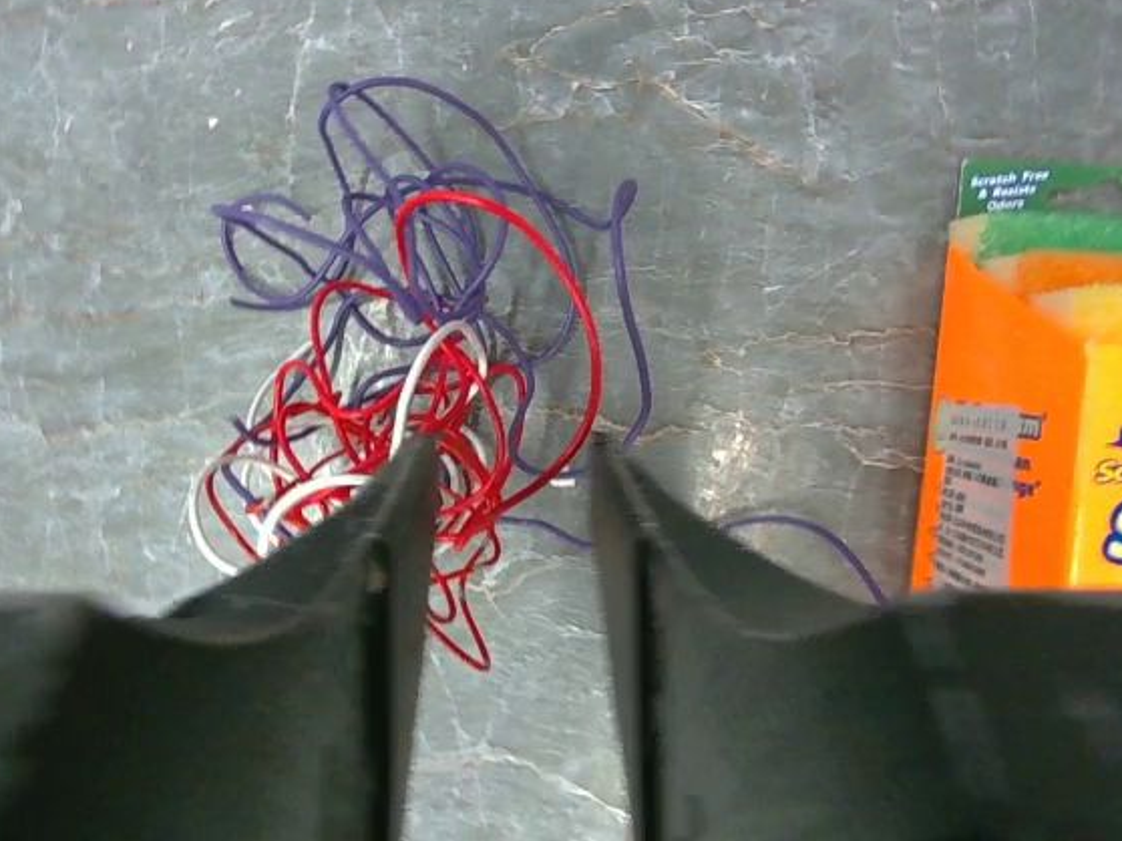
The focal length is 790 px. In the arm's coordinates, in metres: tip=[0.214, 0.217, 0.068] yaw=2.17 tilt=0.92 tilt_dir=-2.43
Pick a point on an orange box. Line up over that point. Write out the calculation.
Orange box: pixel (1046, 459)
Going straight down, the gripper lands at: (544, 437)
Error right in the picture: about 0.092 m
Error up in the picture: about 0.000 m
Picture right, in the arm's axes = (cos(yaw), sin(yaw)) = (cos(2.17), sin(2.17)) = (-0.564, 0.826)
Picture up, in the arm's axes = (-sin(yaw), cos(yaw)) = (-0.826, -0.564)
Move = error right * picture right + error up * picture up = 0.092 * (-0.564, 0.826) + 0.000 * (-0.826, -0.564) = (-0.052, 0.076) m
Goal = tip + move = (0.214, 0.217) + (-0.052, 0.076) = (0.162, 0.293) m
Distance to move = sqrt((-0.052)^2 + 0.076^2) = 0.092 m
Lined up to begin with (within 0.02 m)? 0.092 >= 0.02, so no
